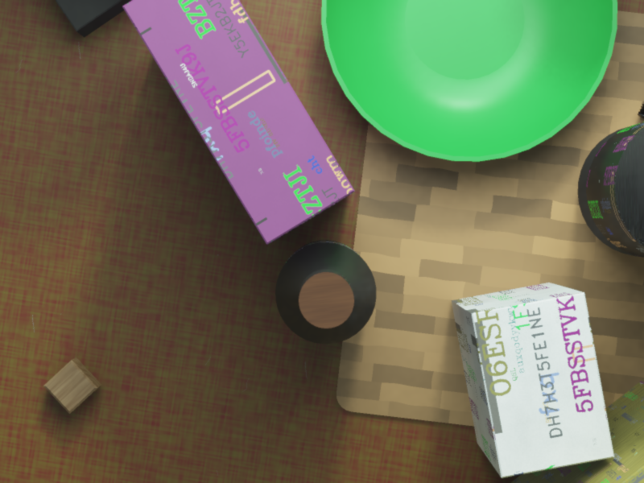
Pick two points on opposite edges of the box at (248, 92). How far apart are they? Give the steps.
True span ≈ 5.6 cm
Edge pixels: (194, 125), (282, 72)
Span in pixels = √((282 − 194)² + (125 − 72)²) = 103 px
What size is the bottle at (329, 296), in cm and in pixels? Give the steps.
True span ≈ 6.0 cm
Edge pixels: (290, 257), (361, 329)
Span in pixels = √((361 − 290)² + (329 − 257)²) = 101 px
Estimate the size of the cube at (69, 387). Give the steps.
True span ≈ 2.8 cm
Edge pixels: (57, 399), (88, 370)
Span in pixels = √((88 − 57)² + (399 − 370)²) = 42 px
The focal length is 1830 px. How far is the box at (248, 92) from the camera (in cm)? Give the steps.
Distance from the camera = focal length × true span / span in pixels = 1830 × 5.6 / 103 = 99.5 cm
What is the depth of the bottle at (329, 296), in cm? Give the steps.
Distance from the camera = focal length × true span / span in pixels = 1830 × 6.0 / 101 = 108.7 cm
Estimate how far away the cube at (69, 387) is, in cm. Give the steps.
Distance from the camera = focal length × true span / span in pixels = 1830 × 2.8 / 42 = 122.0 cm
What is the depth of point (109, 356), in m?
1.227
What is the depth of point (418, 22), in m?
1.217
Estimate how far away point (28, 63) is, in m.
1.224
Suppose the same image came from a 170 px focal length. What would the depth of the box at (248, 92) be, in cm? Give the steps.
Distance from the camera = focal length × true span / span in pixels = 170 × 5.6 / 103 = 9.2 cm
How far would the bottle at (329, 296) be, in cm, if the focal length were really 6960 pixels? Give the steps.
Distance from the camera = focal length × true span / span in pixels = 6960 × 6.0 / 101 = 413.5 cm
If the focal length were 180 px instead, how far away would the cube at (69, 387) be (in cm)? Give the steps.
Distance from the camera = focal length × true span / span in pixels = 180 × 2.8 / 42 = 12.0 cm
